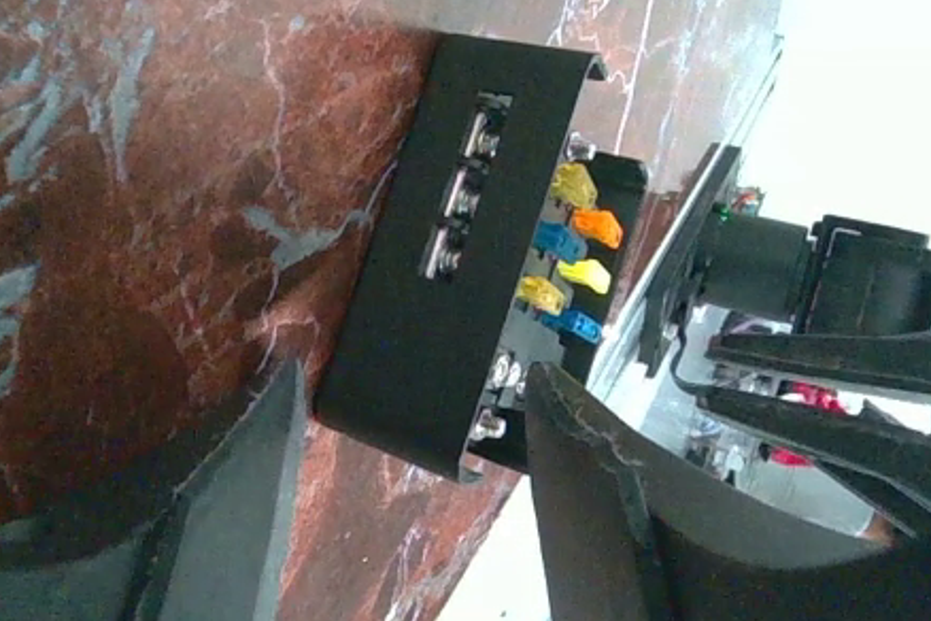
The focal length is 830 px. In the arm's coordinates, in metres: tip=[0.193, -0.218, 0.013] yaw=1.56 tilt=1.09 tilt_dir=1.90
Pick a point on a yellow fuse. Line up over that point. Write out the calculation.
Yellow fuse: pixel (553, 300)
Going straight down, the gripper lands at: (304, 342)
Error right in the image ≈ 0.044 m
Error up in the image ≈ -0.007 m, ignoring height (the point only appears above the landing spot because of the viewpoint)
Image right, in the arm's axes = (cos(yaw), sin(yaw)) = (cos(1.56), sin(1.56)) = (0.011, 1.000)
Image up, in the arm's axes = (-sin(yaw), cos(yaw)) = (-1.000, 0.011)
Move = error right × image right + error up × image up = 0.044 × (0.011, 1.000) + (-0.007) × (-1.000, 0.011) = (0.007, 0.044) m
Target = tip + move = (0.193, -0.218) + (0.007, 0.044) = (0.200, -0.174) m
Distance to move = √(0.007² + 0.044²) = 0.045 m
Lined up already (within 0.02 m)? 0.045 ≥ 0.02, so no
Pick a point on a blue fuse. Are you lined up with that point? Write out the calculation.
Blue fuse: pixel (553, 237)
Going straight down, the gripper lands at: (304, 342)
Error right in the image ≈ 0.046 m
Error up in the image ≈ 0.007 m
Image right, in the arm's axes = (cos(yaw), sin(yaw)) = (cos(1.56), sin(1.56)) = (0.011, 1.000)
Image up, in the arm's axes = (-sin(yaw), cos(yaw)) = (-1.000, 0.011)
Move = error right × image right + error up × image up = 0.046 × (0.011, 1.000) + 0.007 × (-1.000, 0.011) = (-0.006, 0.046) m
Target = tip + move = (0.193, -0.218) + (-0.006, 0.046) = (0.187, -0.172) m
Distance to move = √((-0.006)² + 0.046²) = 0.046 m
Lined up (within 0.02 m)? 0.046 ≥ 0.02, so no
